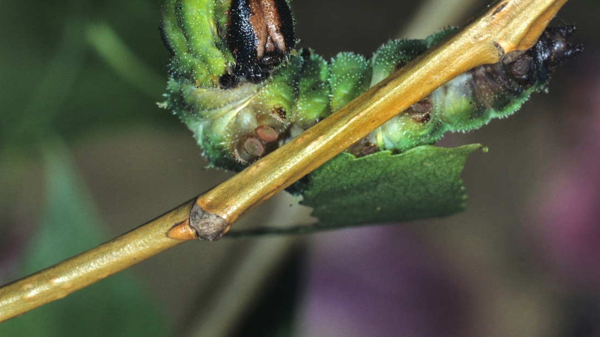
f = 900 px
Operator: Tell me how far into the scene the chewed leaf at (387,186) sits, measured from the camera. (in cm) A rough figure will do.
Robot: 6
